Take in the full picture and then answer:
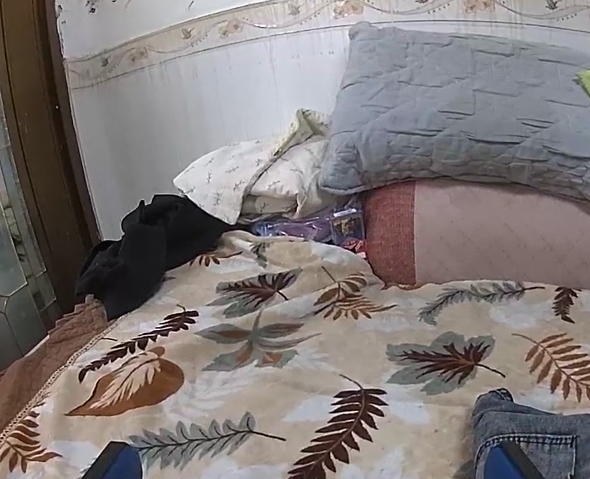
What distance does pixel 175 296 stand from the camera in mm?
763

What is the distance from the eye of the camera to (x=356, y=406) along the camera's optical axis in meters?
0.46

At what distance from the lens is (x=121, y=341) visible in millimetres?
636

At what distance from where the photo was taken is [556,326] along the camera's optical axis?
1.844ft

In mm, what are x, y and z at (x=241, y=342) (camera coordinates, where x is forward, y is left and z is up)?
(593, 76, -142)

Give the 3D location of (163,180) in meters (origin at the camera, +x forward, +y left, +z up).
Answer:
(1.257, 0.389, 0.185)

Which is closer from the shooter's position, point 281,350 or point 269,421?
point 269,421

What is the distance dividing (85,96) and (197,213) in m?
0.70

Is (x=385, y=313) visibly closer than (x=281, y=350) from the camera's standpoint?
No

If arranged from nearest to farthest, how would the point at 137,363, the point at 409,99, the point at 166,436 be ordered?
the point at 166,436
the point at 137,363
the point at 409,99

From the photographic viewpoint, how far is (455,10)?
33.63 inches

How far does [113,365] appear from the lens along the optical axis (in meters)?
0.57

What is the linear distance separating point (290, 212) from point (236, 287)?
19.1 cm

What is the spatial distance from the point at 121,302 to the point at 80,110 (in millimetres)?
771

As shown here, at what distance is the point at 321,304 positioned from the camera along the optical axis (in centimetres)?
67.7

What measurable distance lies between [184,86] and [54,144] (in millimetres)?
414

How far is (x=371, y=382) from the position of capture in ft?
1.64

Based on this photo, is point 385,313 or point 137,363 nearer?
point 137,363

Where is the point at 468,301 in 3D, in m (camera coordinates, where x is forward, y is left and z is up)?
(0.662, -0.281, -0.093)

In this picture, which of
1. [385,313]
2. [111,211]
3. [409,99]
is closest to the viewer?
[385,313]

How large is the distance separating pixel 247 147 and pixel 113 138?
0.59 metres

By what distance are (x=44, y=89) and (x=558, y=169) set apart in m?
1.28

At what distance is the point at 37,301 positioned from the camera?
41.76 inches
